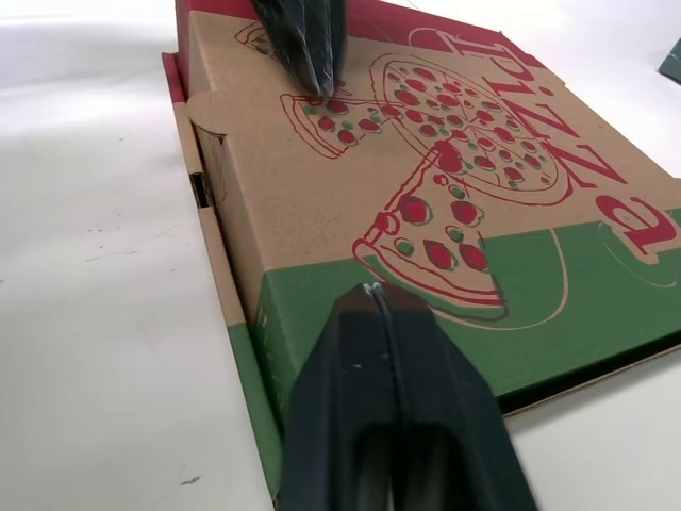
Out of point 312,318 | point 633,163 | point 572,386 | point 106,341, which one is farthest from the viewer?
point 633,163

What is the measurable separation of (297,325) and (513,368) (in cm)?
5.9

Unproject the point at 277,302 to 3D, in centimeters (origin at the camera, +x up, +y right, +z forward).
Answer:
(-1.1, -1.5, 9.8)

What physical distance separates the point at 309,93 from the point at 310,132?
0.023m

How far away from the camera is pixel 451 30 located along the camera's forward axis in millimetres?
259

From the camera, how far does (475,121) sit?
0.616 feet

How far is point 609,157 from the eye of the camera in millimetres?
210

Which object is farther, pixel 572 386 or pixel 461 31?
pixel 461 31

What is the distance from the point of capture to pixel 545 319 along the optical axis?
0.124 m

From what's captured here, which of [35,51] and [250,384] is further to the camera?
[35,51]

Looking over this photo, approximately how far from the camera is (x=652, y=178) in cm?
20.7

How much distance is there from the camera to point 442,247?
0.127 meters

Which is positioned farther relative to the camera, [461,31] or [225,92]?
[461,31]

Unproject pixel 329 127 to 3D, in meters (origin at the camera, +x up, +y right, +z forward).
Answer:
(0.045, -0.004, 0.146)

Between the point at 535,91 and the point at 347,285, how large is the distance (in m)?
0.203

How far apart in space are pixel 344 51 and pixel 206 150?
6.3cm

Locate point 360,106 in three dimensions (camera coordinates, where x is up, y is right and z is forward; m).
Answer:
(0.057, 0.008, 0.160)

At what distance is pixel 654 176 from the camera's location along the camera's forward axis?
209 millimetres

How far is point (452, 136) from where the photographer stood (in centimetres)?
16.9

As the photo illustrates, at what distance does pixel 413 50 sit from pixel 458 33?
2.63 inches

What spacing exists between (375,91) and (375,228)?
0.078 m

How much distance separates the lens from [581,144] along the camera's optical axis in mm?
210

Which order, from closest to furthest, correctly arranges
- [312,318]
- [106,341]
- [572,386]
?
1. [312,318]
2. [572,386]
3. [106,341]
